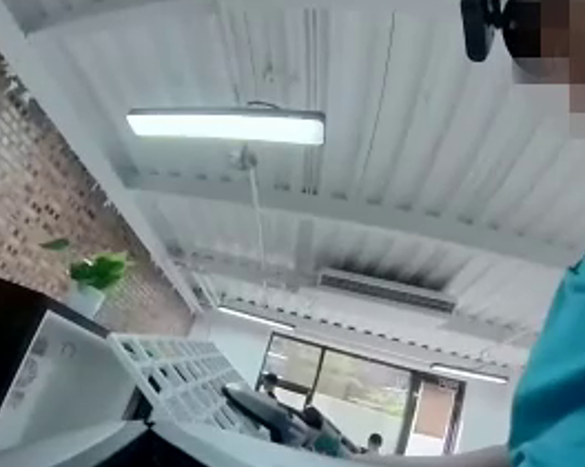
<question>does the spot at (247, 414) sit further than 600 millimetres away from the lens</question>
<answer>No</answer>
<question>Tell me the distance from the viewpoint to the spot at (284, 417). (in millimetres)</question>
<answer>386 millimetres</answer>
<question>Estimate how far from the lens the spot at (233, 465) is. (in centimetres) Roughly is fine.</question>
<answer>7 centimetres</answer>
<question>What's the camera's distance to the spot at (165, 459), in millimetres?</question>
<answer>78 millimetres</answer>
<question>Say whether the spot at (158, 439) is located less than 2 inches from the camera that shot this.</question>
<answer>No</answer>
